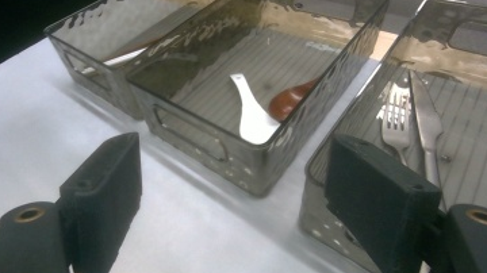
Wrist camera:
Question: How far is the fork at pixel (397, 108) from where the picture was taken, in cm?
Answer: 30 centimetres

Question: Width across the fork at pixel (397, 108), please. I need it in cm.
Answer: 3 centimetres

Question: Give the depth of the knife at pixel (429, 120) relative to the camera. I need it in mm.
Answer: 286 millimetres

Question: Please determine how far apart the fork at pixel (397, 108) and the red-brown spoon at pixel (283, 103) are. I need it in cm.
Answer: 12 centimetres

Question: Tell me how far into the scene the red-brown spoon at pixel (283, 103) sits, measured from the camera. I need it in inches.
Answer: 12 inches

